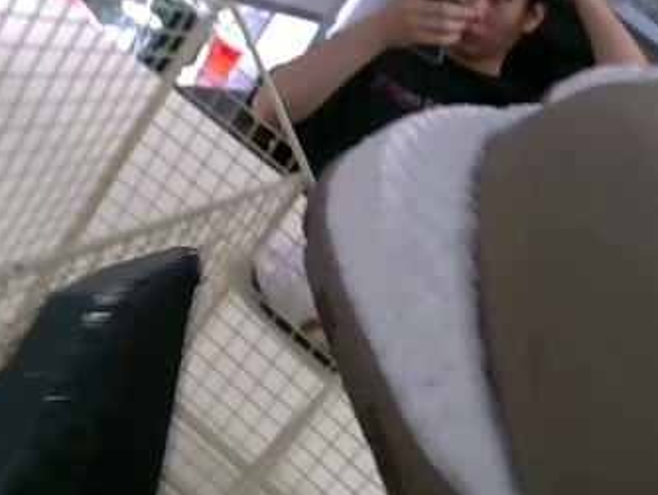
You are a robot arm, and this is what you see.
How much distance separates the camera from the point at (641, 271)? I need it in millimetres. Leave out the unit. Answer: 72
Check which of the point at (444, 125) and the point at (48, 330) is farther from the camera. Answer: point at (444, 125)
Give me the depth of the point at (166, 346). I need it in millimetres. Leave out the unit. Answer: 86
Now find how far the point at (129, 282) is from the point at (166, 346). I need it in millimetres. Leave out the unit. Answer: 8
